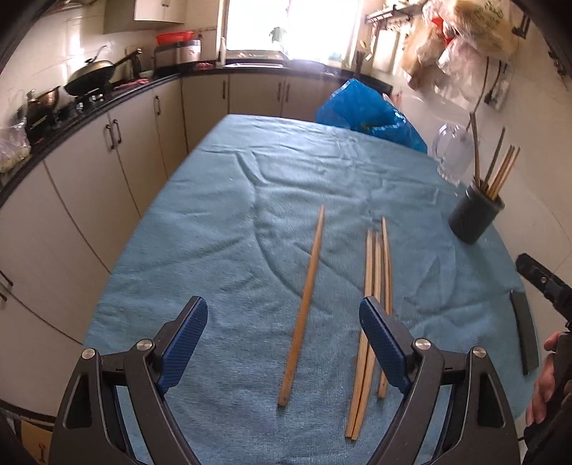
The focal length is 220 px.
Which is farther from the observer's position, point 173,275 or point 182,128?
point 182,128

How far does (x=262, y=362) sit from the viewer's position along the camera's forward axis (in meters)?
0.157

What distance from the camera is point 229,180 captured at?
311mm

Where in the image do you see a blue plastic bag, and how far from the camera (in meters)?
(368, 114), 0.723 meters

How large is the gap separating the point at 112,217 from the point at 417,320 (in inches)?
45.62

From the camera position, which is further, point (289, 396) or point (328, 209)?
point (328, 209)

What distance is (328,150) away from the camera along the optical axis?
1.388 feet

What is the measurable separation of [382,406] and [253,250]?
202mm

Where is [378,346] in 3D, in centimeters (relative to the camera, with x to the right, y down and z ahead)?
(4.3, 4.8, 8.5)

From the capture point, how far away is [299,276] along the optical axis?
0.218 m

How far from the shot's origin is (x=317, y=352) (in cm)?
16.8

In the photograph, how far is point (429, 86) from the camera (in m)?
0.687

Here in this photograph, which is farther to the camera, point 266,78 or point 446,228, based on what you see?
point 266,78

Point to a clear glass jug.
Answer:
(452, 154)

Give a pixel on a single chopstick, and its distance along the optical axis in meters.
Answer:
(304, 308), 0.196 meters

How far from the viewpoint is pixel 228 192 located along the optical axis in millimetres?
291

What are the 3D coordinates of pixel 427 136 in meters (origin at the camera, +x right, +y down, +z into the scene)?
(0.673, -0.484, 0.790)

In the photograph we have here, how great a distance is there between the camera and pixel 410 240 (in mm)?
276

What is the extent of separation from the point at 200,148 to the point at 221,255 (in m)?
0.257

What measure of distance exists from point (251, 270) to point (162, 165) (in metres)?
1.368

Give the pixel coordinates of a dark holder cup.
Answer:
(476, 215)
